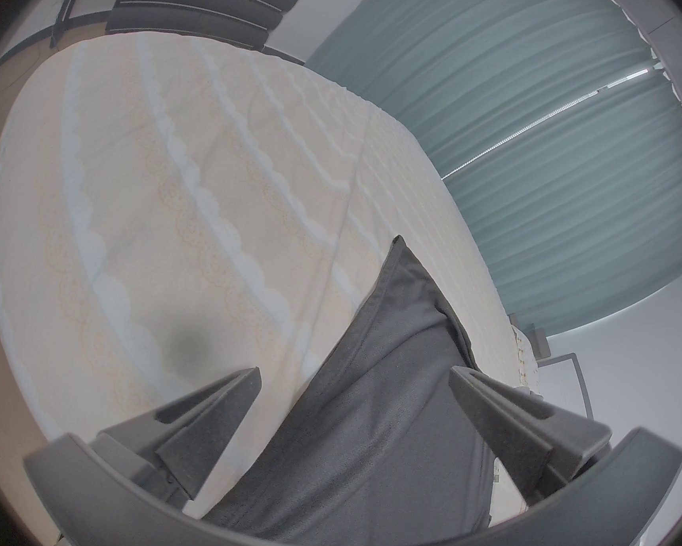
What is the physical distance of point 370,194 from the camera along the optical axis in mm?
285

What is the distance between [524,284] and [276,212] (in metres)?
1.91

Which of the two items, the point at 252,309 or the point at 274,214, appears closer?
the point at 252,309

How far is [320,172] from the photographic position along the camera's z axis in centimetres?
21.8

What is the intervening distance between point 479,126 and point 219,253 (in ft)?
5.48

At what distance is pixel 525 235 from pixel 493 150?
65.6 cm

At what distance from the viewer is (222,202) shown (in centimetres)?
13.0

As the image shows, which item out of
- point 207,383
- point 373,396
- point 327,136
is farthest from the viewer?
point 327,136

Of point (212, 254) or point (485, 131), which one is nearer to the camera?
point (212, 254)

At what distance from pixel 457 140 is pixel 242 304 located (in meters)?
1.65

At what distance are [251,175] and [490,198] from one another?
1611 mm

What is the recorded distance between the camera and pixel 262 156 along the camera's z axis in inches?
6.76

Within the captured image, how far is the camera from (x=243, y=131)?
0.16 metres

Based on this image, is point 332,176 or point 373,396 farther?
point 332,176

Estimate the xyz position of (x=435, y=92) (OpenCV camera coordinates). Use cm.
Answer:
(64.7, -127.8, 106.4)

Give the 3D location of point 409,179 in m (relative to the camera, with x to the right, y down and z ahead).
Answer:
(0.177, -0.243, 0.488)

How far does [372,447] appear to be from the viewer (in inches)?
5.17

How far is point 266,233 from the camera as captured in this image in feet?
0.49

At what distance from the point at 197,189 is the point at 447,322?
0.36m

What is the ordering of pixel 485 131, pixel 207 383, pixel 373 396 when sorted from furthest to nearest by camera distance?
pixel 485 131 → pixel 373 396 → pixel 207 383

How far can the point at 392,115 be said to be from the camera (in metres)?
1.29

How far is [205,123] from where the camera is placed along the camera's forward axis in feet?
0.45

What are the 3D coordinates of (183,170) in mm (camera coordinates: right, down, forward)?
(-112, -71, 115)
